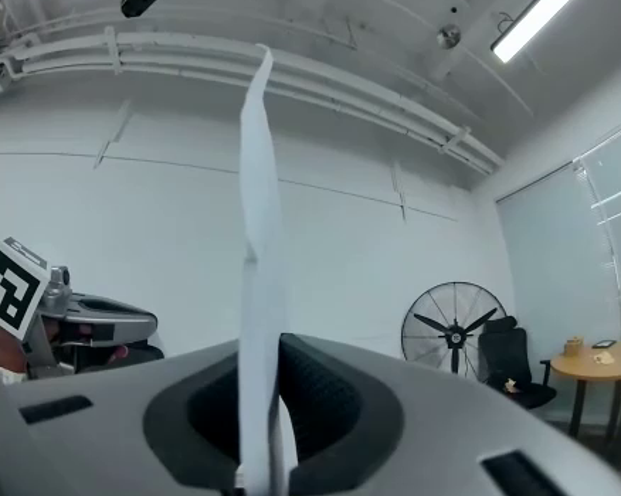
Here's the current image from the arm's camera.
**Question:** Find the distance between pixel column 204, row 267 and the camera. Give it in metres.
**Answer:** Pixel column 204, row 267 sits about 1.17 meters away.

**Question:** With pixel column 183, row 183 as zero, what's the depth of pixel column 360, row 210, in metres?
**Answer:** Something like 0.47 meters.

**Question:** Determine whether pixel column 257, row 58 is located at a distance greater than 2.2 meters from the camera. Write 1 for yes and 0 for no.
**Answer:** 0

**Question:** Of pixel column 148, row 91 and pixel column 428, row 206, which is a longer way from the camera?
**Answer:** Farther: pixel column 428, row 206

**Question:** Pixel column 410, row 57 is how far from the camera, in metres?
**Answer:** Roughly 1.78 meters from the viewpoint.

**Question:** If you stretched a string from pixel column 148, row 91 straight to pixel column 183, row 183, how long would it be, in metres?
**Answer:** The distance is about 1.11 meters.

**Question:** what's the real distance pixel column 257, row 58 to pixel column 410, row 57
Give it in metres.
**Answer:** Close to 1.82 meters.

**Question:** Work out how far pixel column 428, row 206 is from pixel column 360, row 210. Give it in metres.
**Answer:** Looks like 0.90 meters.

